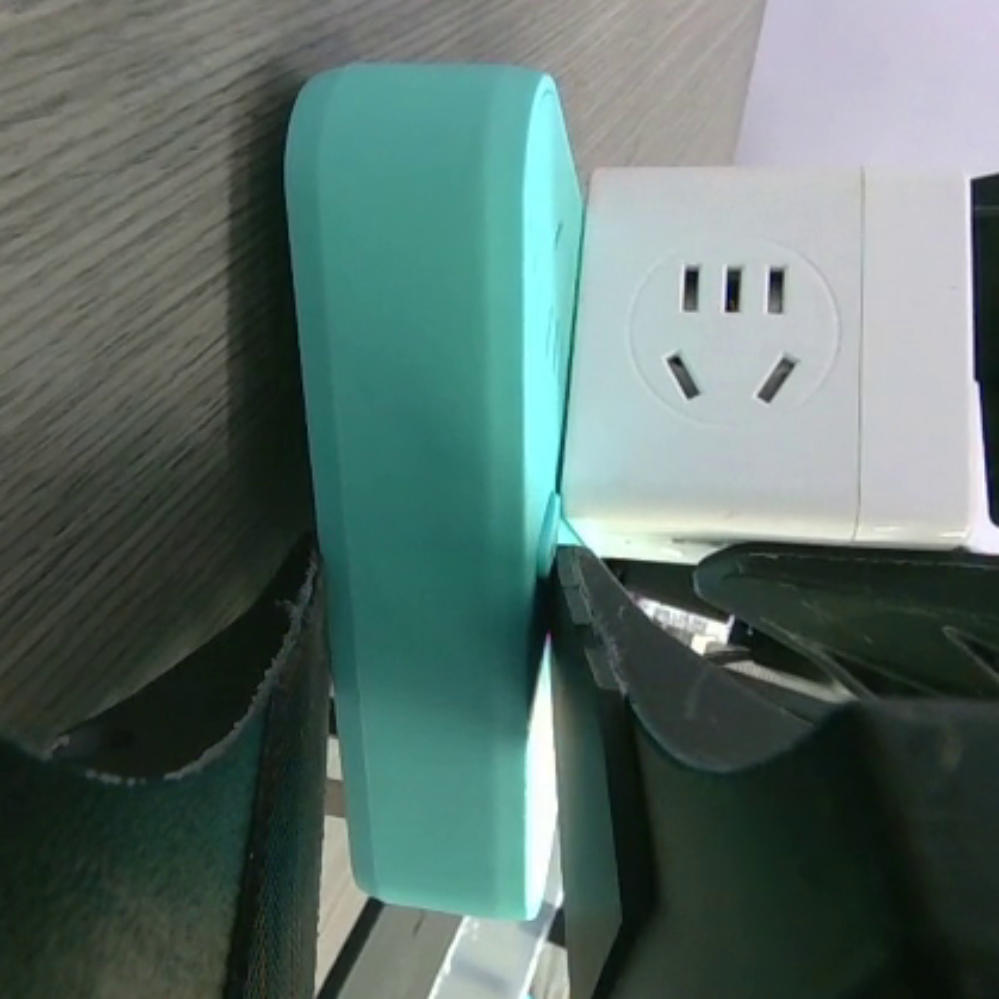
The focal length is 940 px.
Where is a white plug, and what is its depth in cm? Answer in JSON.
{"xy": [773, 387], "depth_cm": 14.6}
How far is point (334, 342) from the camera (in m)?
0.118
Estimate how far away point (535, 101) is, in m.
0.111
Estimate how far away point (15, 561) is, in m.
0.098
